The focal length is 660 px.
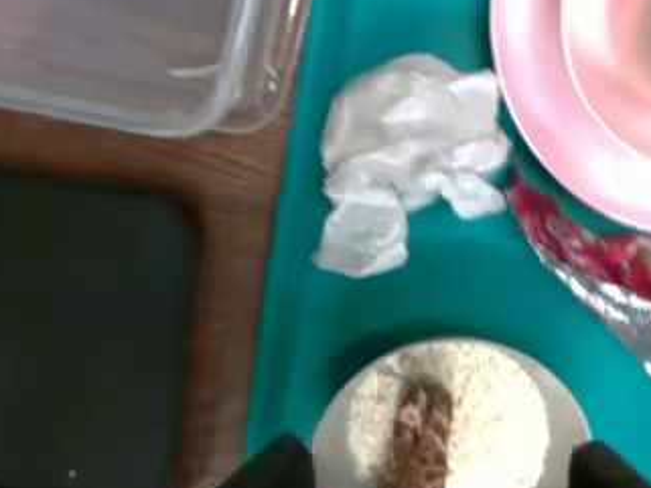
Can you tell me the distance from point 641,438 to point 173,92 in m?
0.274

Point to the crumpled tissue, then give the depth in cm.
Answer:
[400, 154], 24.7 cm

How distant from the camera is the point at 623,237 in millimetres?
271

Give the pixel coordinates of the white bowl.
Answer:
(335,428)

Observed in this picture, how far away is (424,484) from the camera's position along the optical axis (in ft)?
0.939

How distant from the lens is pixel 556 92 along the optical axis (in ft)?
0.878

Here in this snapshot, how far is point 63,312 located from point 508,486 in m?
0.219

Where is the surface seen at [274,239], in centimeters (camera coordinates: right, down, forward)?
(-2.1, -0.2, 29.5)

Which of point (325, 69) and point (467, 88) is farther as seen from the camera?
point (325, 69)

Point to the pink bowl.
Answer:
(625, 11)

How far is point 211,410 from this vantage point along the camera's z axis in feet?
1.074

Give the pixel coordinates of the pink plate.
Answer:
(607, 193)

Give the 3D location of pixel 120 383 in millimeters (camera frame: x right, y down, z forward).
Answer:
(-92, 65, 326)

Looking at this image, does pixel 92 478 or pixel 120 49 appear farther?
pixel 92 478

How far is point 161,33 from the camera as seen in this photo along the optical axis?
298mm

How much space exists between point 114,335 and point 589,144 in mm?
230

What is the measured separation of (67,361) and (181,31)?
158mm

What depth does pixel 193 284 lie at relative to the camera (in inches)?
12.42

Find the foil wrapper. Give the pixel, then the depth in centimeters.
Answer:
(645,284), 26.3 centimeters

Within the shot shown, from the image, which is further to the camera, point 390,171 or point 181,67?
point 181,67

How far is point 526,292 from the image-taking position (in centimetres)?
29.9

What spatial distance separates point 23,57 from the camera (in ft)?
1.007
